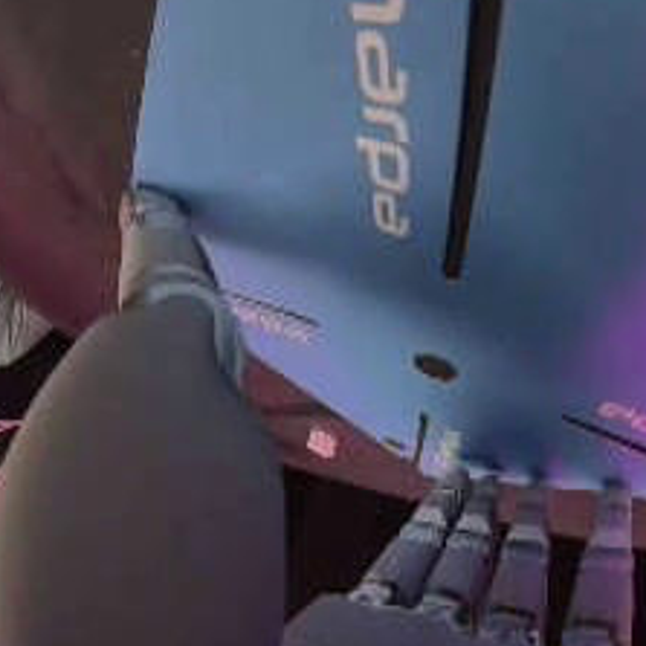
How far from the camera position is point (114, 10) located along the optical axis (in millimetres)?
69

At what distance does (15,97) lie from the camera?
10.4cm

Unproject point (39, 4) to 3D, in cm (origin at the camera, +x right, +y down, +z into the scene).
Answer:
(-6.8, -6.3, 7.0)

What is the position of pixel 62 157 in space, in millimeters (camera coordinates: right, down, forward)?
(-97, -51, 126)

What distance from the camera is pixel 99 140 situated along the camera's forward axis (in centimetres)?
11.0

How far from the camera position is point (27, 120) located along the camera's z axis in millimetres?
113

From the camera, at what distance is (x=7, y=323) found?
2.473 feet

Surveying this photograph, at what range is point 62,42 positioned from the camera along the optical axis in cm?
7.9

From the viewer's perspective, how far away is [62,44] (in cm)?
8.0

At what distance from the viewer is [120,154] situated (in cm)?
11.3

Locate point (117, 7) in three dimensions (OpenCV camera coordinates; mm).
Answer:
(-43, -54, 68)

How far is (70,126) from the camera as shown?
0.108m
